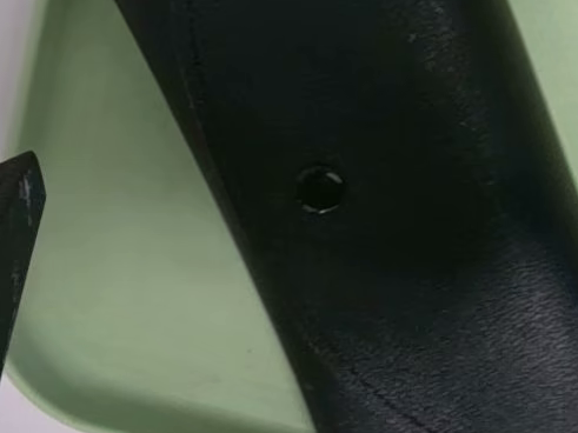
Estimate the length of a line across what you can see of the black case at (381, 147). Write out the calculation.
Physical size ≈ 6.4 cm
Opposite edges: (227, 219), (533, 78)
Apparent size = √((533 − 227)² + (219 − 78)²) = 337 px
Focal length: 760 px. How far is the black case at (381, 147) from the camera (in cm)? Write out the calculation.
Distance = focal length × physical size / apparent size = 760 × 6.4 / 337 = 14.4 cm
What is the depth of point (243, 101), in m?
0.140
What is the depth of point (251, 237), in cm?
14.7
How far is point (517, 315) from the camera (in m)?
0.147
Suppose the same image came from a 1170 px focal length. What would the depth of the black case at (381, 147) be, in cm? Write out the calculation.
Distance = focal length × physical size / apparent size = 1170 × 6.4 / 337 = 22.2 cm
